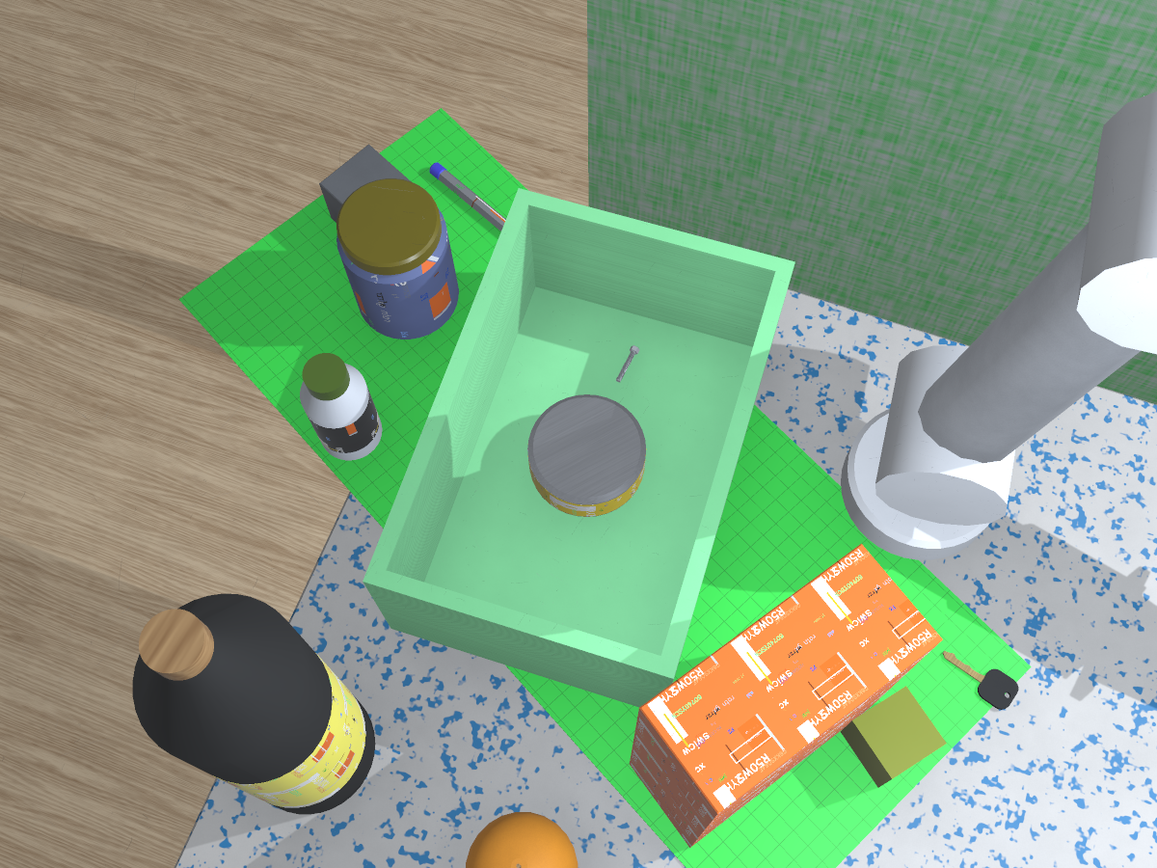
* **the bottle at (251,704) range from camera:** 627 millimeters.
* **the bolt at (632,352) range from camera:** 973 millimeters.
* **the surface at (237,735) range from camera:** 631 millimeters.
* **the surface at (338,470) range from camera:** 947 millimeters.
* **the pencil at (468,195) range from camera:** 1026 millimeters.
* **the can at (586,455) range from camera:** 909 millimeters.
